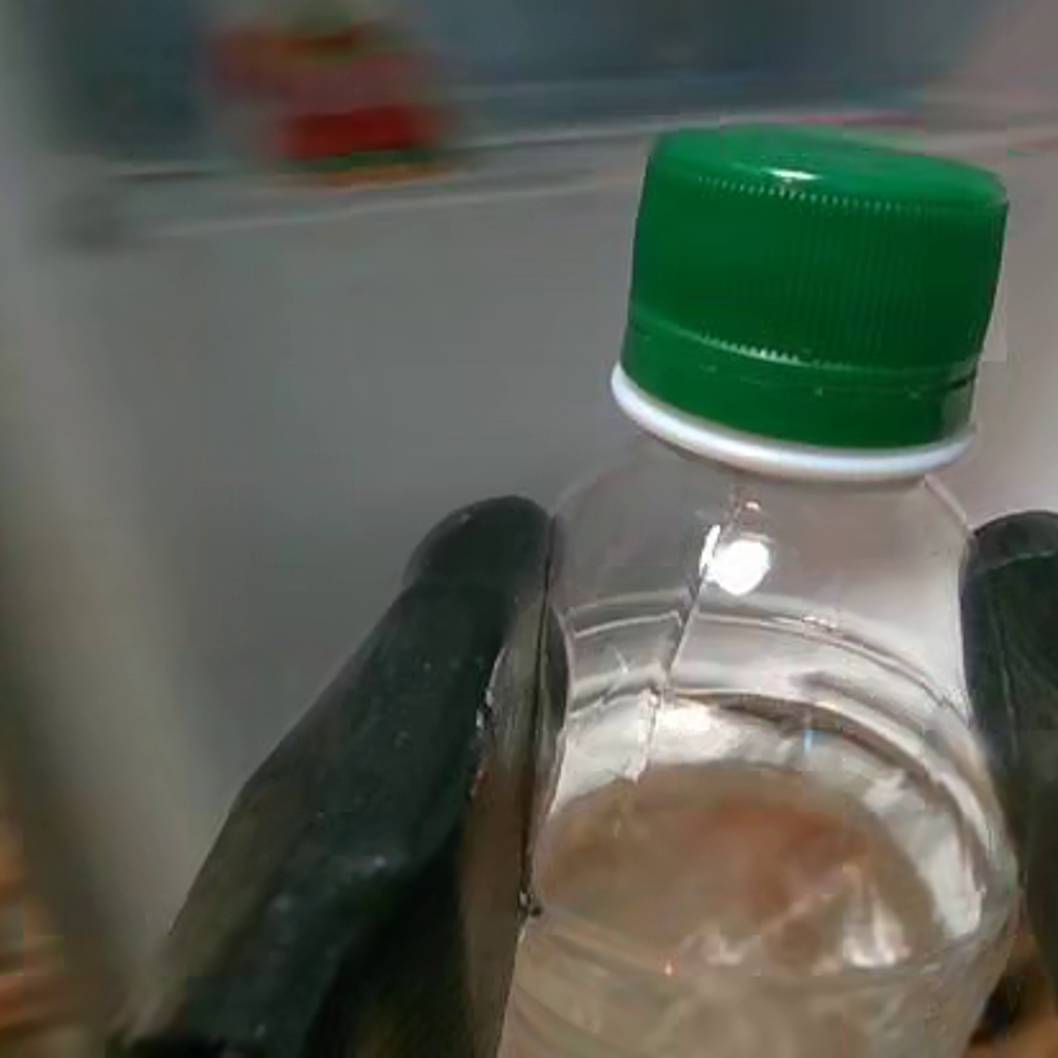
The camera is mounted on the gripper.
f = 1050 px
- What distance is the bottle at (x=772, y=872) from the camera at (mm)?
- The camera is 97 mm from the bottle at (x=772, y=872).
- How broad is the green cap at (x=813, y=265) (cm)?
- Looks like 2.7 cm.
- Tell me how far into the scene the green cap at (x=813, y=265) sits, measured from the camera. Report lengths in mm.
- Looks like 72 mm.
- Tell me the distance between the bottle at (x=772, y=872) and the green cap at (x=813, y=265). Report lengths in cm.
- It comes to 5.8 cm.
